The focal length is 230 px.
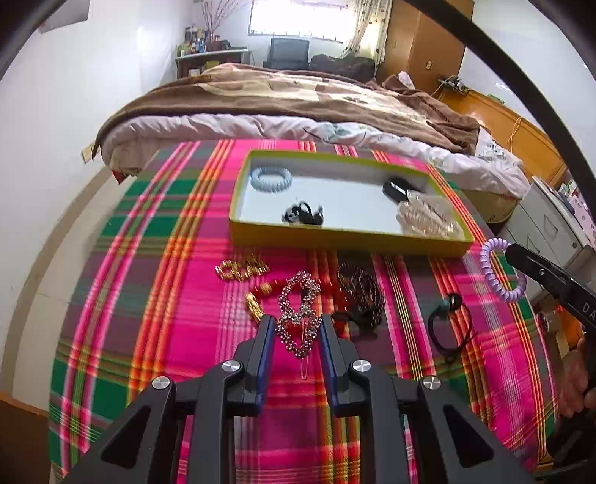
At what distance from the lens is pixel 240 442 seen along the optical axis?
0.349 feet

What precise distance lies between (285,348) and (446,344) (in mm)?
149

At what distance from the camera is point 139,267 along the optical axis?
18.8 centimetres

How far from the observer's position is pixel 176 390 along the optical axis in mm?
60

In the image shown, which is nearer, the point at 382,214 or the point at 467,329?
the point at 467,329

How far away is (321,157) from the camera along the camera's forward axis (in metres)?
0.311

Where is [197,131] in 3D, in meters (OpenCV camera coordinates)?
(-0.291, -0.327, 0.583)

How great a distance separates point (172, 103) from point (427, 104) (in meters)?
1.577

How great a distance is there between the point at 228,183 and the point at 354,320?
0.228 metres

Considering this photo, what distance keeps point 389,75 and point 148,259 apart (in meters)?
2.687

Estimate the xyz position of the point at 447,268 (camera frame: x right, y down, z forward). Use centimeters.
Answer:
(17.7, 2.8, 23.4)

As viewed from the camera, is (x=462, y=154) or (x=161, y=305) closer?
(x=161, y=305)

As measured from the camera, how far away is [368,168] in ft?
1.053

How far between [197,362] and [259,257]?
4.28 inches

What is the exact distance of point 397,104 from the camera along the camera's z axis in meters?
1.273

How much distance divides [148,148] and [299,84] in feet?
2.687

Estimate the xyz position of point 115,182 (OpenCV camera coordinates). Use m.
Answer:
(-1.156, -0.410, 1.119)

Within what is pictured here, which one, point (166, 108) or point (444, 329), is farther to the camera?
point (166, 108)

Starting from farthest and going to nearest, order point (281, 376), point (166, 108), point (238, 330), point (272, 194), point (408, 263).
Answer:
point (166, 108), point (272, 194), point (408, 263), point (238, 330), point (281, 376)

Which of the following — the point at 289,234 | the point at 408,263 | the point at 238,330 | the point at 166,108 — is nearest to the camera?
the point at 238,330

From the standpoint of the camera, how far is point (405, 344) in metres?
0.168

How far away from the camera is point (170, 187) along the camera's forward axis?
0.277 m

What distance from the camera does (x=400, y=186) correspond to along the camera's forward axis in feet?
1.060
